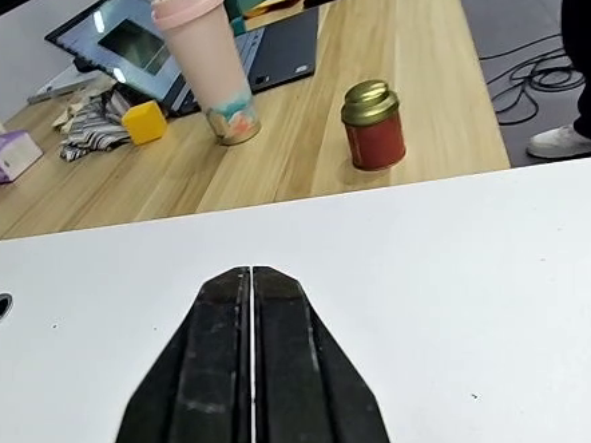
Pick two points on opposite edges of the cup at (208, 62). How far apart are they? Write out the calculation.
Real size ≈ 7.6 cm
Edges: (182, 70), (238, 54)
Size in the image = sqrt((238 - 182)^2 + (70 - 54)^2) = 58 px
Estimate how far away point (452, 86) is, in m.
0.476
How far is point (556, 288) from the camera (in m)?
0.248
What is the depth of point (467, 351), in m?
0.242
